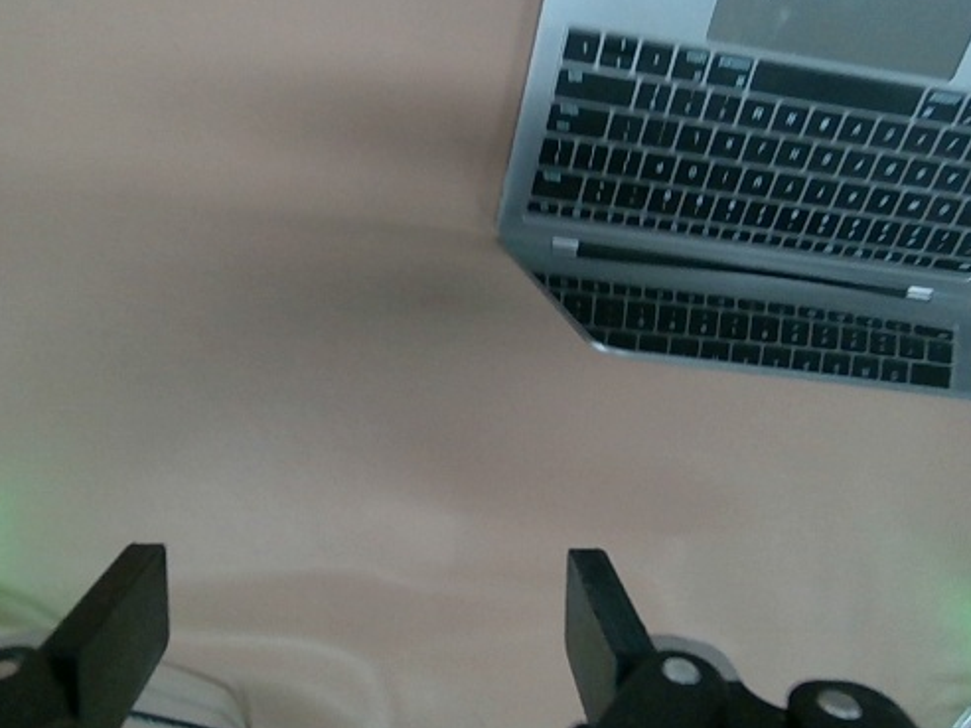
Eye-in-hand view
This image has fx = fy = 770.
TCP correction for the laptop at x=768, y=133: 19.8 centimetres to the right and 12.0 centimetres up.
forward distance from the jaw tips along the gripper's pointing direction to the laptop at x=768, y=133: 25.5 centimetres.
